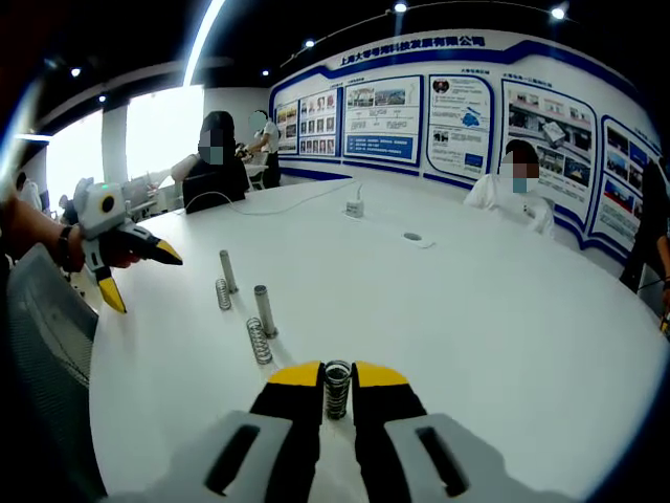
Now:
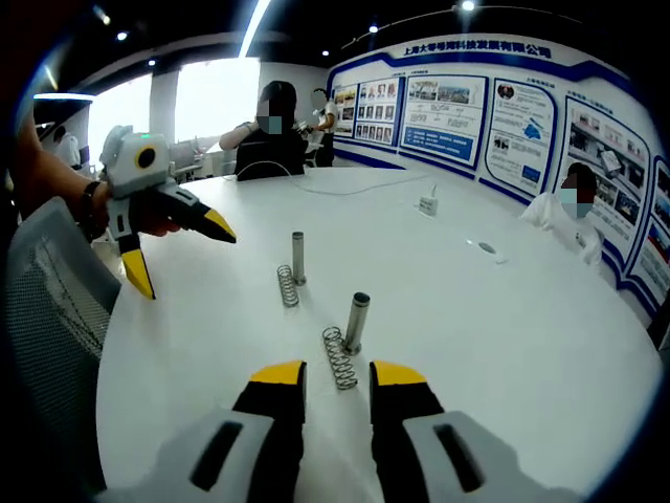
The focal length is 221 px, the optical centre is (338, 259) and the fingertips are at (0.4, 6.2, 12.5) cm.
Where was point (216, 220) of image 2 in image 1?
[166, 248]
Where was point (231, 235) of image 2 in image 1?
[179, 259]
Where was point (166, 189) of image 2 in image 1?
[126, 227]
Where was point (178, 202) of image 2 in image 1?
[135, 238]
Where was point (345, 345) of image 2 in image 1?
[264, 331]
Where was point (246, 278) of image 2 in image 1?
[194, 292]
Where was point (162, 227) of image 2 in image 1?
[126, 260]
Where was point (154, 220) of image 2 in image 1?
[119, 255]
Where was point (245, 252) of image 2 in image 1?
[193, 271]
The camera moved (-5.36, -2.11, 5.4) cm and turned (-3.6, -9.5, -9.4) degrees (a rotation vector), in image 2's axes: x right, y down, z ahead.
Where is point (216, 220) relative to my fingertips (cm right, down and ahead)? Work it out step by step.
Same point in image 1: (166, 248)
Lens distortion: too large to triangulate
Depth ≈ 21.3 cm
Right of the camera ≈ -13.4 cm
Down from the camera ≈ -4.2 cm
Offset = (right, down, depth) − fingertips = (-13.4, -4.2, 21.3) − (0.4, 6.2, 12.5) = (-13.8, -10.4, 8.8) cm
Would closing now pinch that exact spot? no
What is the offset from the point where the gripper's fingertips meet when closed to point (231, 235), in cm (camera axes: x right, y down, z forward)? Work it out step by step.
Same point in image 1: (179, 259)
Lens distortion: too large to triangulate
Depth ≈ 21.8 cm
Right of the camera ≈ -11.5 cm
Down from the camera ≈ -2.6 cm
Offset = (right, down, depth) − fingertips = (-11.5, -2.6, 21.8) − (0.4, 6.2, 12.5) = (-11.9, -8.8, 9.3) cm
Would closing now pinch that exact spot? no
